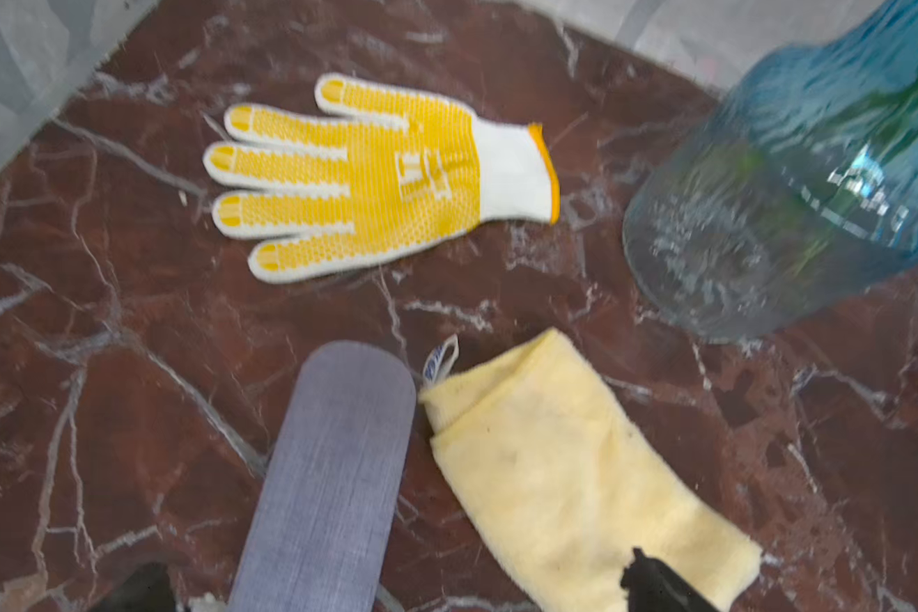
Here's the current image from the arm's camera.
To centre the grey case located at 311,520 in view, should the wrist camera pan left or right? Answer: left
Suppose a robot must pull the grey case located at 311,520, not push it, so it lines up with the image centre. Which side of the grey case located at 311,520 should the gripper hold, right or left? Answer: right
